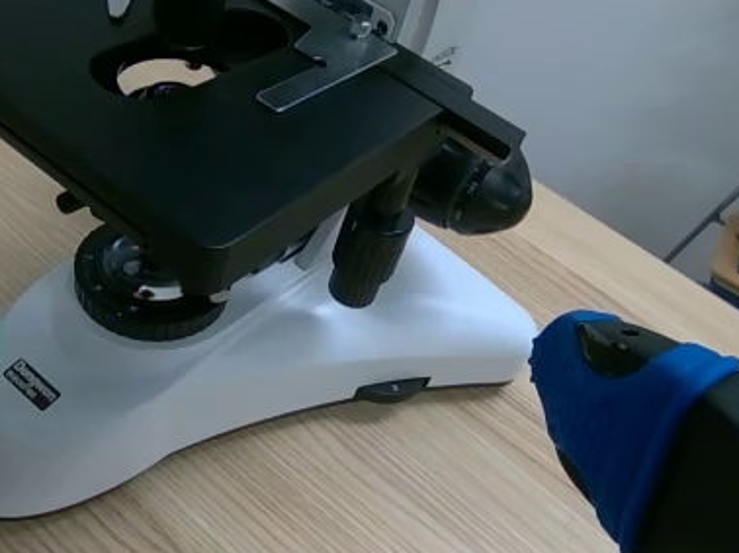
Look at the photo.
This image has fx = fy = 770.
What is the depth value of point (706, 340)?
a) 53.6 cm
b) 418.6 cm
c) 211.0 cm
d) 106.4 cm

a

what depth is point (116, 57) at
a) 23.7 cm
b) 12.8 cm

a

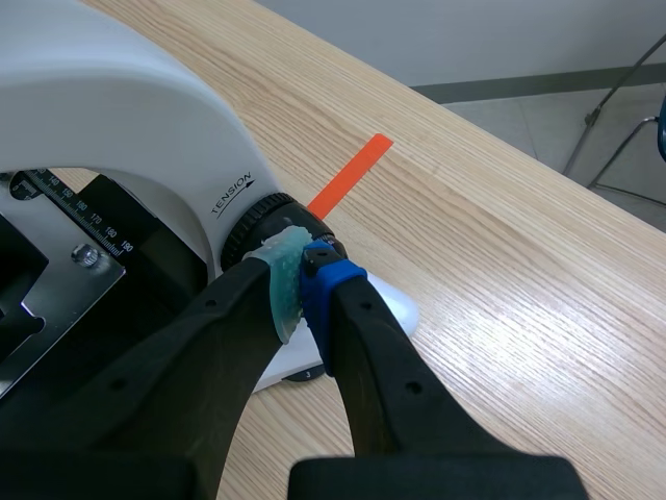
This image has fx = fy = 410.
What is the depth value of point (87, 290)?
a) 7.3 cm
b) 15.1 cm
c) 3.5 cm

b

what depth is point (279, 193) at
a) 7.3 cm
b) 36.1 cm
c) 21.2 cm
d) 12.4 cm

c

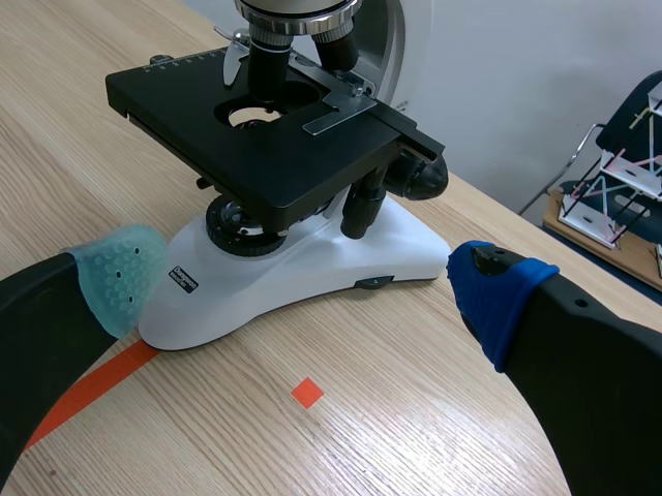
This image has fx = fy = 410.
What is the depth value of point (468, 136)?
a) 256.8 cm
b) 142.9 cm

b

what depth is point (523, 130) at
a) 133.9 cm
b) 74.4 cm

a

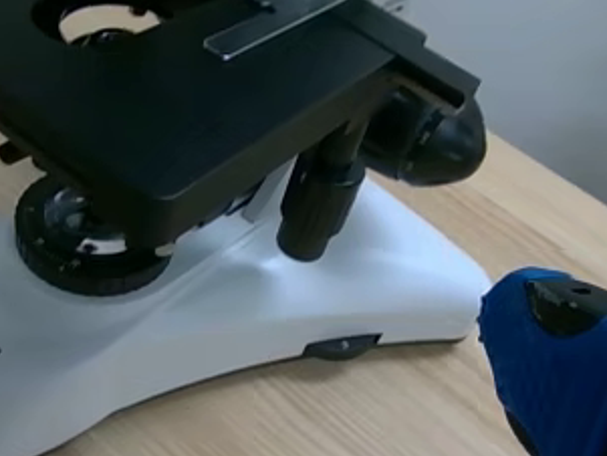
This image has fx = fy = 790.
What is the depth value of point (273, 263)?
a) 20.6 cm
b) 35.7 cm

b

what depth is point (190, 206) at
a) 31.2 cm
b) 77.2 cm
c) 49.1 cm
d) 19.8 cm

d

